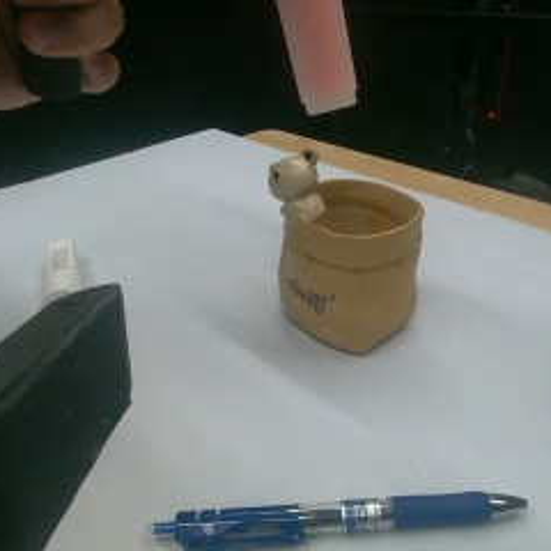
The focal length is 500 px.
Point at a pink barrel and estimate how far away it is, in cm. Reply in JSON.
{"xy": [315, 51], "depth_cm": 21.1}
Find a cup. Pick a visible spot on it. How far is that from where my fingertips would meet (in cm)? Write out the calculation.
Where the fingertips would meet: at (329, 304), depth ≈ 11.2 cm
Cup: at (350, 262), depth ≈ 25.2 cm
Forward = object depth - fingertip depth = 25.2 - 11.2 = 14.0 cm
Right of the fingertips ≈ 2.2 cm
Down from the fingertips ≈ -1.3 cm
Distance = √(forward² + right² + down²) = √(14.0² + 2.2² + (-1.3)²) = 14.2 cm
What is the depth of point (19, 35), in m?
0.19
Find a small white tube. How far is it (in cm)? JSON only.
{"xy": [63, 269], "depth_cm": 33.8}
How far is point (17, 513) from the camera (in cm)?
6.0
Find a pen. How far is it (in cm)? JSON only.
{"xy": [343, 517], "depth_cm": 19.4}
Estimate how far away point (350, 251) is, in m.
0.25
